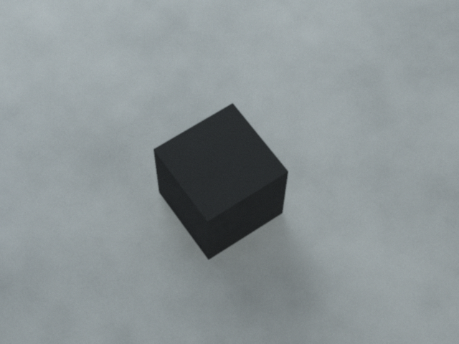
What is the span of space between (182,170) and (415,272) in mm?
131

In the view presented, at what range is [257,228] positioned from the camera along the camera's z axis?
48.7cm

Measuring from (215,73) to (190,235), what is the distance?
0.10 m

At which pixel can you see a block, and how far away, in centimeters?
(221, 180), 44.8 centimeters

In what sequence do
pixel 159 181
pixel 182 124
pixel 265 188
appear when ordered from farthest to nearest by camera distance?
pixel 182 124 → pixel 159 181 → pixel 265 188

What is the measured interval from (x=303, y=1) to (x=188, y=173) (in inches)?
6.39

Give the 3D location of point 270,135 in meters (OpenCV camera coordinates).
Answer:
(0.022, -0.020, 0.514)

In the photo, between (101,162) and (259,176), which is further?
(101,162)

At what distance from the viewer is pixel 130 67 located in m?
0.53

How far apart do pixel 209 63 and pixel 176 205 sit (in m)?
0.10

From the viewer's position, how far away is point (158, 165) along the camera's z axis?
46.3 centimetres

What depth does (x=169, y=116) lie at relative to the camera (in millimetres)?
519

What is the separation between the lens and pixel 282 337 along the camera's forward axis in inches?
18.13

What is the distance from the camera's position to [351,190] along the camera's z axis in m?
0.50

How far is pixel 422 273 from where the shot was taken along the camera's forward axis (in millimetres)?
477

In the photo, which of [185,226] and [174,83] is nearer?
[185,226]

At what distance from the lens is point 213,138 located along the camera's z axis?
0.46 m

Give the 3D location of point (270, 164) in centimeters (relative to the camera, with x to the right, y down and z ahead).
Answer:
(2.0, -0.4, 45.2)
